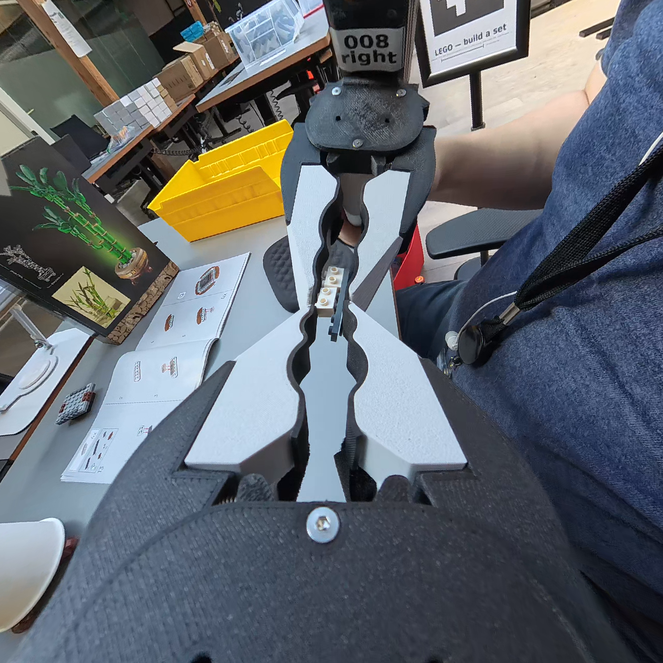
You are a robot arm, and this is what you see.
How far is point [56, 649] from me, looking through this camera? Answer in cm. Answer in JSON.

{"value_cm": 4}

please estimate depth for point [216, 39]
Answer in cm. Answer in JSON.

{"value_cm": 452}

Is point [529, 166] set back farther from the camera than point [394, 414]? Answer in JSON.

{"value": true}

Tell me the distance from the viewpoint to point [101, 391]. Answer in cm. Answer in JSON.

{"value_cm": 44}

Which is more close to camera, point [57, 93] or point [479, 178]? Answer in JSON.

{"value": "point [479, 178]"}

